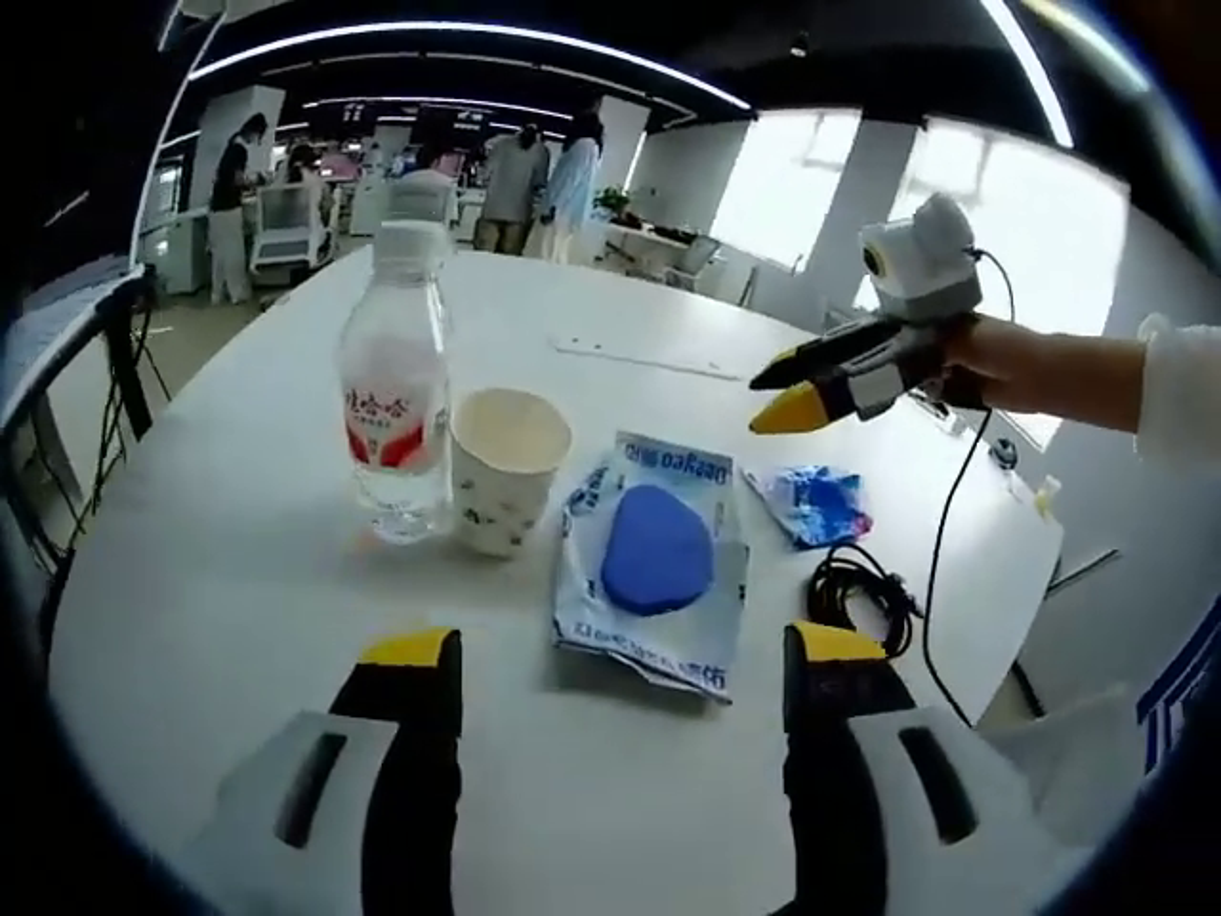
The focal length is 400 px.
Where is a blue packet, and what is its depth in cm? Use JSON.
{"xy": [815, 500], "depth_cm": 36.7}
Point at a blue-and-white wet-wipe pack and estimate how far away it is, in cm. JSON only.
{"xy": [676, 624], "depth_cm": 22.1}
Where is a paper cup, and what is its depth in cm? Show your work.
Position in the image: (510, 437)
Edges: (468, 544), (526, 394)
Size in the image = √((526 - 468)² + (544 - 394)²) = 161 px
Actual size ≈ 9.3 cm
Depth = focal length · actual size / size in the image = 400 · 9.3 / 161 = 23.1 cm
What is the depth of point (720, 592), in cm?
24.3
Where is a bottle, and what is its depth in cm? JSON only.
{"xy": [392, 344], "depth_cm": 14.1}
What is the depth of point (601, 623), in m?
0.203
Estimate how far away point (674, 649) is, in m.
0.205
